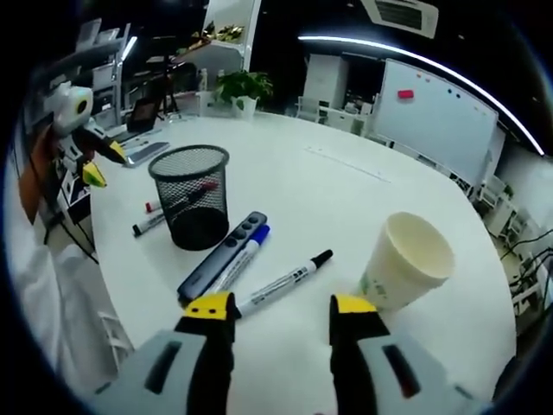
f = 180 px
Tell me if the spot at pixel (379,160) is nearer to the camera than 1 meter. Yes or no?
yes

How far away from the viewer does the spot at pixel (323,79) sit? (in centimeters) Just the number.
461.6

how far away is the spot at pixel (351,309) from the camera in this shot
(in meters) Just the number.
0.082

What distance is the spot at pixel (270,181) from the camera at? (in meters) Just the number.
0.352

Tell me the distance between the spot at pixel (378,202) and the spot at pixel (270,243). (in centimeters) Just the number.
24.9

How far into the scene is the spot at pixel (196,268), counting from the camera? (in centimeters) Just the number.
16.3

